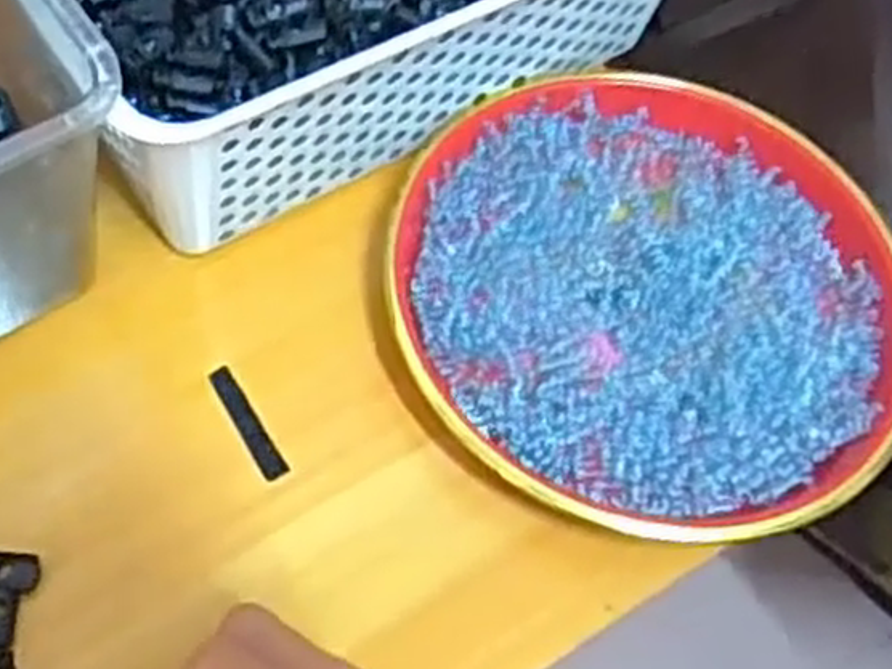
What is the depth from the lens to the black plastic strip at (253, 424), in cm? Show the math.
Edges: (214, 369), (279, 478)
True span parallel to the image plane ≈ 5.2 cm
Span in pixels = √((279 − 214)² + (478 − 369)²) = 127 px
Focal length ≈ 1160 px
Depth = focal length × true span / span in pixels = 1160 × 5.2 / 127 = 47.5 cm
